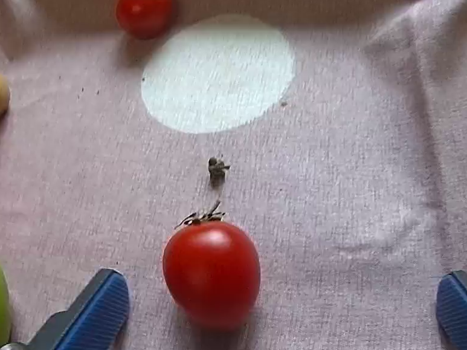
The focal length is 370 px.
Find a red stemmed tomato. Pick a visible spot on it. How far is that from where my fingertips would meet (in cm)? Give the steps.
Where the fingertips would meet: at (289, 269), depth ≈ 12.9 cm
Red stemmed tomato: at (211, 274), depth ≈ 9.0 cm
Forward = object depth − fingertip depth = 9.0 − 12.9 = -3.9 cm
Right of the fingertips ≈ -2.0 cm
Down from the fingertips ≈ -0.9 cm
Straight-line distance = √(forward² + right² + down²) = √((-3.9)² + (-2.0)² + (-0.9)²) = 4.5 cm
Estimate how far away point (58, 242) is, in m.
0.115
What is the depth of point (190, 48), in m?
0.163
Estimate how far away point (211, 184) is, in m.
0.129
